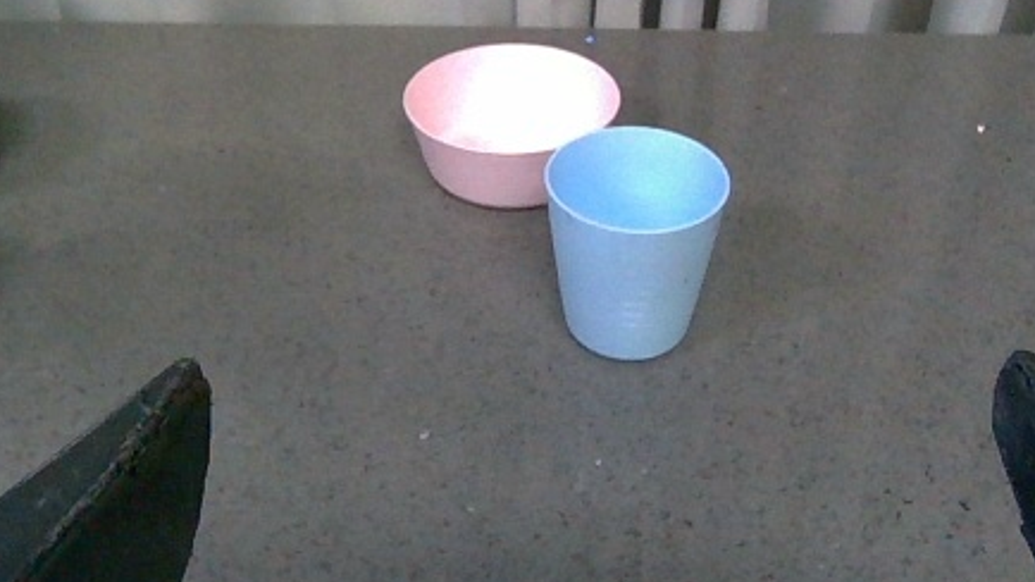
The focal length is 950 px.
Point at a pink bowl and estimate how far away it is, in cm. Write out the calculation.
Location: (490, 110)
Endpoints: (413, 125), (606, 125)
Size in pixels = 606 - 413 = 193 px
Physical size ≈ 10.8 cm
Distance = focal length · physical size / size in pixels = 950 · 10.8 / 193 = 53.2 cm
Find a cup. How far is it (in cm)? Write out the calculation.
Location: (640, 194)
Endpoints: (636, 127), (636, 358)
Size in pixels = 358 - 127 = 231 px
Physical size ≈ 10.3 cm
Distance = focal length · physical size / size in pixels = 950 · 10.3 / 231 = 42.4 cm
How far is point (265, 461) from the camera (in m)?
0.374
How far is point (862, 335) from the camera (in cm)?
43.1
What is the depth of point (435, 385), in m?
0.407
